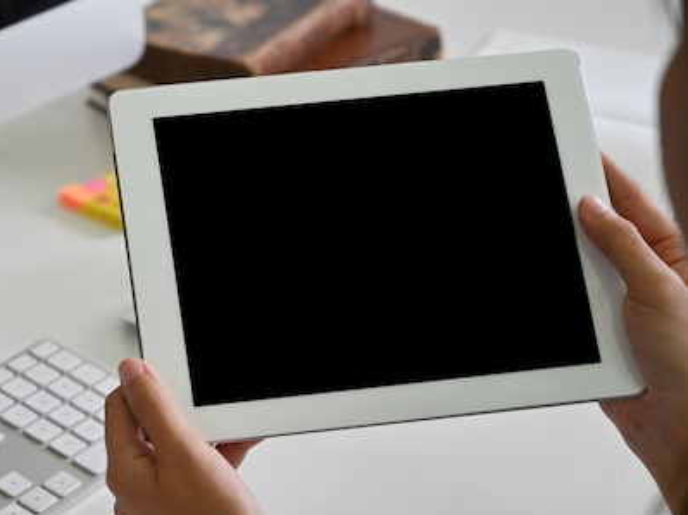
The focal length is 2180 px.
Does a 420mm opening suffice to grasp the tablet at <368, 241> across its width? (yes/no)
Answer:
Yes
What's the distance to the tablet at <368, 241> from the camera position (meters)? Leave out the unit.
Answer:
1.086
